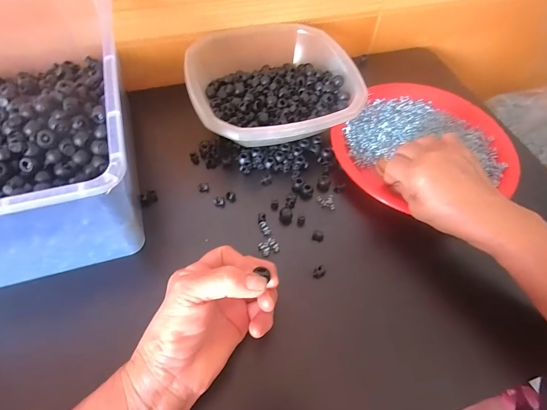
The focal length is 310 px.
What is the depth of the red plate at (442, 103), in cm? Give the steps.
Endpoints: (331, 147), (514, 147)
Physical span ≈ 24.0 cm
Span in pixels = 514 - 331 = 183 px
Distance = focal length * physical span / span in pixels = 310 * 24.0 / 183 = 40.7 cm
